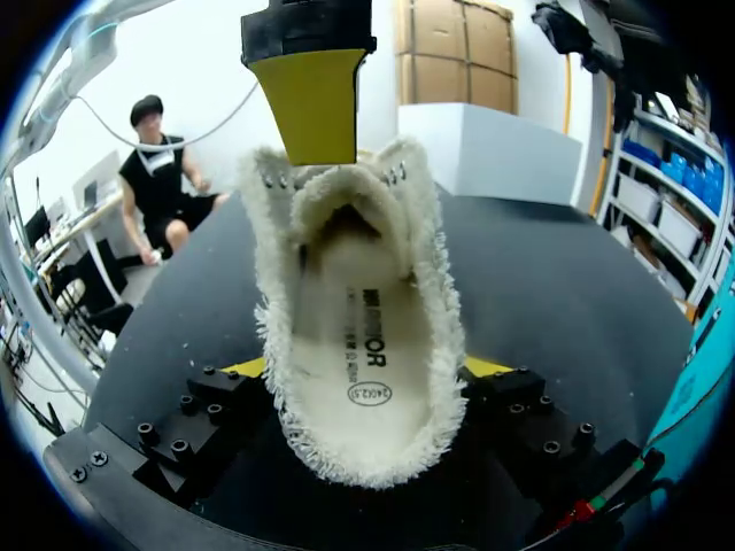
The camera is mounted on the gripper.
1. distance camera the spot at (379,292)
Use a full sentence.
The estimated depth of the spot at (379,292) from the camera is 4.8 inches.
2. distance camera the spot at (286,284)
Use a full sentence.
The estimated depth of the spot at (286,284) from the camera is 3.6 inches.
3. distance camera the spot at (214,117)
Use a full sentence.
The estimated depth of the spot at (214,117) from the camera is 42.2 inches.
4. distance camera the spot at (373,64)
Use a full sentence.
The estimated depth of the spot at (373,64) from the camera is 40.8 inches.
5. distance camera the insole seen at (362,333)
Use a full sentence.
The estimated depth of the insole seen at (362,333) from the camera is 4.2 inches.
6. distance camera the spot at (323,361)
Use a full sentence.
The estimated depth of the spot at (323,361) from the camera is 3.7 inches.
